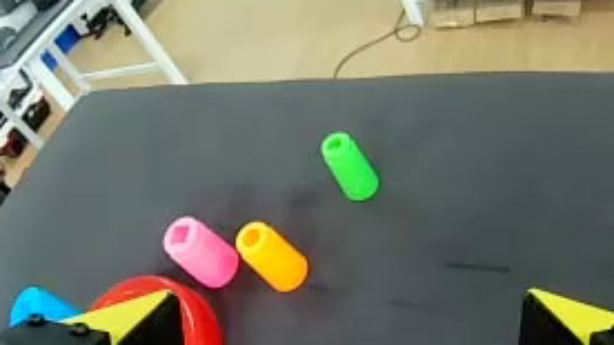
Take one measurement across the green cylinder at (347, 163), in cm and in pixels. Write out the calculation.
Actual size: about 5.7 cm
Edges: (330, 134), (368, 197)
Size in pixels = sqrt((368 - 330)^2 + (197 - 134)^2) = 74 px
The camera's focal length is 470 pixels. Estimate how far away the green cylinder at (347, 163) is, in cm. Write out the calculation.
Distance = focal length * actual size / size in pixels = 470 * 5.7 / 74 = 36.2 cm
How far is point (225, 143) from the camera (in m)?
0.482
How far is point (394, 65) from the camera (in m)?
1.663
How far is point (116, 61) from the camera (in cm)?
278.2
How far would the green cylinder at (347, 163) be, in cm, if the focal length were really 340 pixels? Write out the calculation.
Distance = focal length * actual size / size in pixels = 340 * 5.7 / 74 = 26.2 cm
